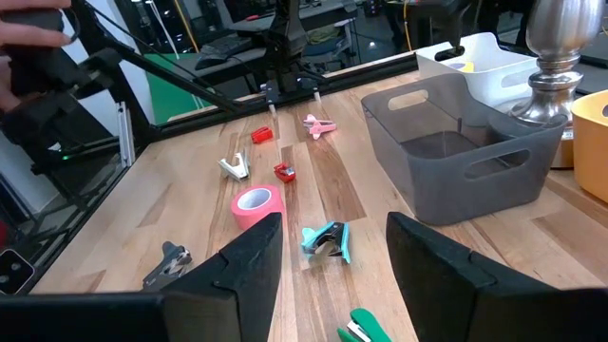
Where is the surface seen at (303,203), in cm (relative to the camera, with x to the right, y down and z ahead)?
(-0.9, 4.1, 38.3)

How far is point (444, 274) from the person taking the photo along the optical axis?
0.226 feet

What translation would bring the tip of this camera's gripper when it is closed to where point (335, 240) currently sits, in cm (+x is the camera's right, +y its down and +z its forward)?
(1.4, 4.9, 19.0)

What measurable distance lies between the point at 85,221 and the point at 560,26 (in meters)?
0.663

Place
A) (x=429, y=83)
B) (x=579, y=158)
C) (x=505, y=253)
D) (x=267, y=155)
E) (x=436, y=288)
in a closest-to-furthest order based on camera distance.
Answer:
(x=436, y=288) < (x=505, y=253) < (x=579, y=158) < (x=429, y=83) < (x=267, y=155)

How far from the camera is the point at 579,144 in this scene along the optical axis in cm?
27.0

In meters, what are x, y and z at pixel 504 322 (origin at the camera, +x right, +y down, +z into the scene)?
(0.033, 0.025, 0.051)

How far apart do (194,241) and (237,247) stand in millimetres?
324

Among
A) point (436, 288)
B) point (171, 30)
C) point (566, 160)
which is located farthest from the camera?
point (171, 30)

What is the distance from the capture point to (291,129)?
595 millimetres

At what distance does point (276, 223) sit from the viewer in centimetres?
9.5

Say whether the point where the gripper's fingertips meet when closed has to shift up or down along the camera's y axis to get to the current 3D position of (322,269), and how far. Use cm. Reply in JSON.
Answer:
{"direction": "down", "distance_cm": 7.4}

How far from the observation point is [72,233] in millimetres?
457

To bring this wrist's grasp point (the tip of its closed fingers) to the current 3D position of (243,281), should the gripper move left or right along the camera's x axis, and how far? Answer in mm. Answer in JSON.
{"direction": "left", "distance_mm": 24}

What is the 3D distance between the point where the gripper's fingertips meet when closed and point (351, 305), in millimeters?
169

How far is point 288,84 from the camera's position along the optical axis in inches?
28.14

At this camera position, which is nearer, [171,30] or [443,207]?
[443,207]

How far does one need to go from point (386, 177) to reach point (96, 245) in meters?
0.398

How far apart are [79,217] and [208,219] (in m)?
0.248

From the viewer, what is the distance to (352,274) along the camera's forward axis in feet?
0.904

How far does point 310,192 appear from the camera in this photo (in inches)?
15.76

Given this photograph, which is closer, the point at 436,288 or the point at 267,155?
the point at 436,288

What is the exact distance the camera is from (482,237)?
0.274 metres

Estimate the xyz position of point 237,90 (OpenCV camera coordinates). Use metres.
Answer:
(-0.267, -0.293, 1.118)

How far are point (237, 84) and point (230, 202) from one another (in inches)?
31.15

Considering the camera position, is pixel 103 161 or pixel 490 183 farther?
pixel 103 161

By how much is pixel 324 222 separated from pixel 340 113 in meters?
0.318
